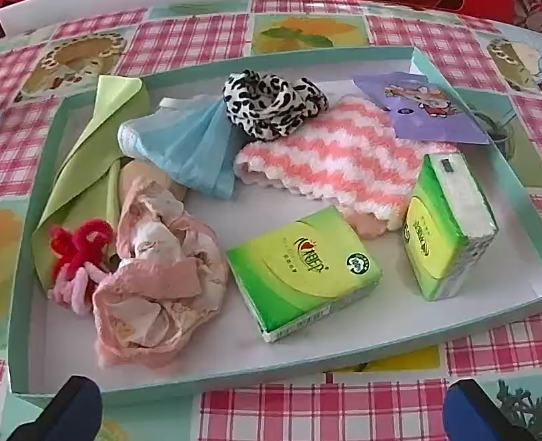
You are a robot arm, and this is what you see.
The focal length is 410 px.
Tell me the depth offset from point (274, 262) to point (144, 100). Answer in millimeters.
75 millimetres
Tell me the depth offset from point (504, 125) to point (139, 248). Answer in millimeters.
-112 millimetres
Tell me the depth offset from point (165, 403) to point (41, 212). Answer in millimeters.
49 millimetres
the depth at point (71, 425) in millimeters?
79 millimetres
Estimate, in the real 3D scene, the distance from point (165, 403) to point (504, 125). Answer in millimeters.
321 millimetres
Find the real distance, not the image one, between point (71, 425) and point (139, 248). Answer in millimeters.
111 millimetres
